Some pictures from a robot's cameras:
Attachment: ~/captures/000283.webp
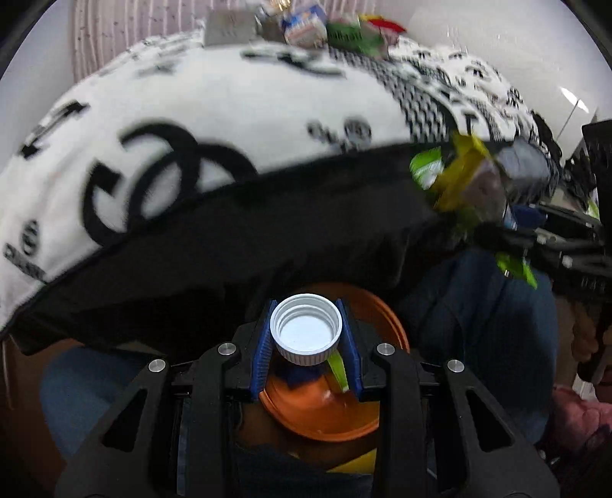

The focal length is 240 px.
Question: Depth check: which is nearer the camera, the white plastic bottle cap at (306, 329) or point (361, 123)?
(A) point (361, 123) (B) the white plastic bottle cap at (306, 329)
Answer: (B) the white plastic bottle cap at (306, 329)

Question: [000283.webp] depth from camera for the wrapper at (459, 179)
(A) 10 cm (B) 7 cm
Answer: (A) 10 cm

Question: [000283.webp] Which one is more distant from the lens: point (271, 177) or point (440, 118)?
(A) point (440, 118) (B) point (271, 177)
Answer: (A) point (440, 118)

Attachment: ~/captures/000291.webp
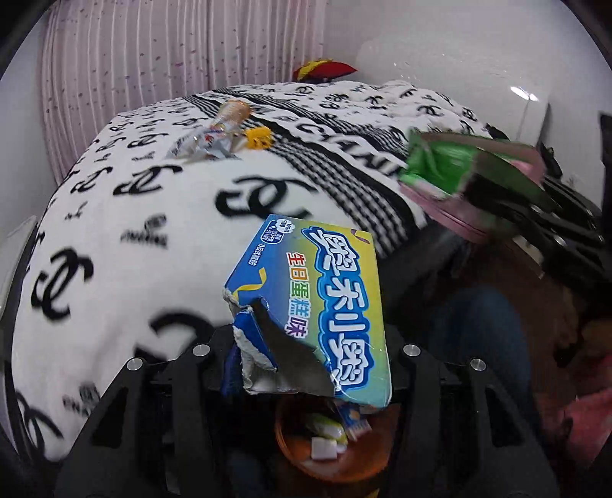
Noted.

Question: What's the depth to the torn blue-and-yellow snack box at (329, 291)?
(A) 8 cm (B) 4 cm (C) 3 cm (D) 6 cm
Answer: (A) 8 cm

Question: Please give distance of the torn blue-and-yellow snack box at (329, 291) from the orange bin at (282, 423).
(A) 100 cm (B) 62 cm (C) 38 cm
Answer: (C) 38 cm

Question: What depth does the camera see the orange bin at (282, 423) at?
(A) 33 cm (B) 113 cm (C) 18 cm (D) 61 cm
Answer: (A) 33 cm

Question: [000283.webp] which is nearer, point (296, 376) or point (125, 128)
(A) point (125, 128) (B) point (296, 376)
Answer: (A) point (125, 128)

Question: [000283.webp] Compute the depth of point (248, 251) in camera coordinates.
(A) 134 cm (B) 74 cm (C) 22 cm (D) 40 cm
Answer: (C) 22 cm

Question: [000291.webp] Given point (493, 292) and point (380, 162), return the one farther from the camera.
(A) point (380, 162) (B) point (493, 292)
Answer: (A) point (380, 162)

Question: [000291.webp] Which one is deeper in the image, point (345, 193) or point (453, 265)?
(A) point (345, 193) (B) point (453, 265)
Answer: (B) point (453, 265)

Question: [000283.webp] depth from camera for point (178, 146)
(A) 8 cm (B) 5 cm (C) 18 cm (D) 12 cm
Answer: (D) 12 cm

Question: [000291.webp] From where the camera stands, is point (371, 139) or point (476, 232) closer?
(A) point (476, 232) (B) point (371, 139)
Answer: (A) point (476, 232)

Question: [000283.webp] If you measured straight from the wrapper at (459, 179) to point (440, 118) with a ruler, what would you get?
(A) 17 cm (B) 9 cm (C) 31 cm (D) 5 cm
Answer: (A) 17 cm

